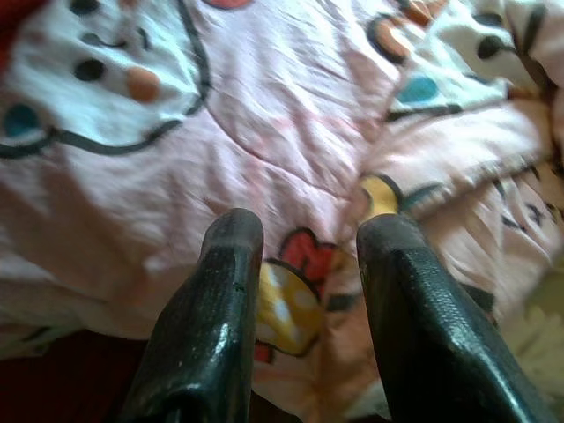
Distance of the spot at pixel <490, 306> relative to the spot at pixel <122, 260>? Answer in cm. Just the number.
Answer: 23.4
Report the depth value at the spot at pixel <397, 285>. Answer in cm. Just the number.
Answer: 6.7
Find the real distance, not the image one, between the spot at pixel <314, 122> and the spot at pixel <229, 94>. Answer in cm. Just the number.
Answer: 7.0
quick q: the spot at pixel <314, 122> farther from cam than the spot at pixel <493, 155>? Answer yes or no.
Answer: yes
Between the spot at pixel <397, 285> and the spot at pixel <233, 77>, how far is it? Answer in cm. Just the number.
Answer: 26.2
